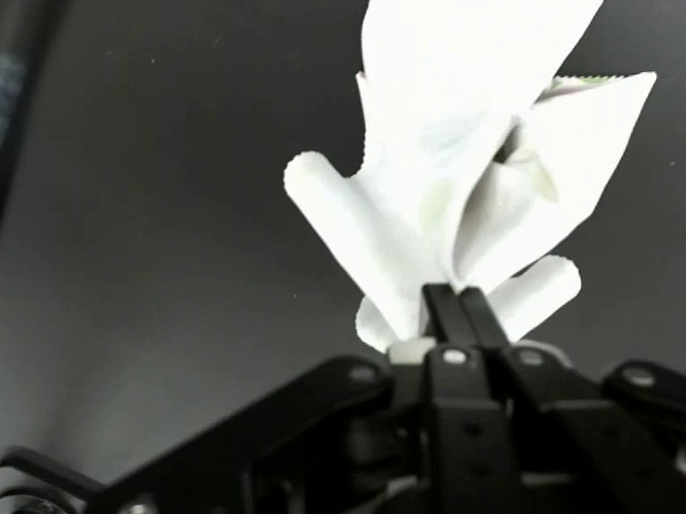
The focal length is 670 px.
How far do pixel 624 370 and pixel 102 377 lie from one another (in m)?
0.327

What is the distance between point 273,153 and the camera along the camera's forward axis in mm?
310

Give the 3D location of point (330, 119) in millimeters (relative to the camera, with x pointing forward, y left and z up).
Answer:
(300, 6, 62)

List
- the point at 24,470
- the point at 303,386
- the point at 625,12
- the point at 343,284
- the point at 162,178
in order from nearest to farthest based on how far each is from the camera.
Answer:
the point at 303,386, the point at 625,12, the point at 162,178, the point at 343,284, the point at 24,470

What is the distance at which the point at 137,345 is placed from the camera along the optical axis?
1.218 ft

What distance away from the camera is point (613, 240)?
1.068 ft

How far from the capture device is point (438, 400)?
0.349 feet

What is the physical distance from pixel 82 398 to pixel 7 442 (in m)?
0.067

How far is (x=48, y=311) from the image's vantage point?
36.2 centimetres

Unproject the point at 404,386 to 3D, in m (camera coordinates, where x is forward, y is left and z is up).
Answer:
(0.127, -0.012, -0.025)

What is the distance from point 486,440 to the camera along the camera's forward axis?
9.5 centimetres

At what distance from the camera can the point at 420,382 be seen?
12.8cm

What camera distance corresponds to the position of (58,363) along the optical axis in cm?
38.1

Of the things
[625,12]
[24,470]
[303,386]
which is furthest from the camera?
[24,470]

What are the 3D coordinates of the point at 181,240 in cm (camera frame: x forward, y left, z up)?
(33.6, 8.2, 0.9)

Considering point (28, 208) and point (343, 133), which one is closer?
point (343, 133)

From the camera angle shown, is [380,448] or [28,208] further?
[28,208]

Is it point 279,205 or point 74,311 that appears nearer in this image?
point 279,205

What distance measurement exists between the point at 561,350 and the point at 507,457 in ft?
0.937

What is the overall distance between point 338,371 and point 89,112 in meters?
0.233

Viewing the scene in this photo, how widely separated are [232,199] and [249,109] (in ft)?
0.152

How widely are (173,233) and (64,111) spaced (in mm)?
76

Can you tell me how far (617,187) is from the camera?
0.311 m
